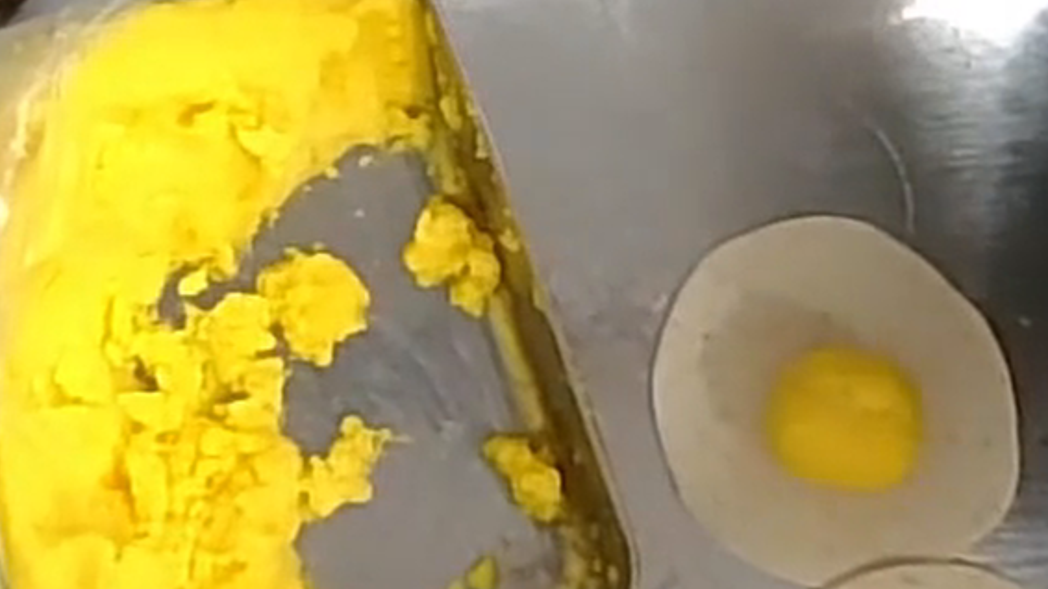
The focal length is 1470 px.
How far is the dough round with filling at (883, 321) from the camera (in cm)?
51.5
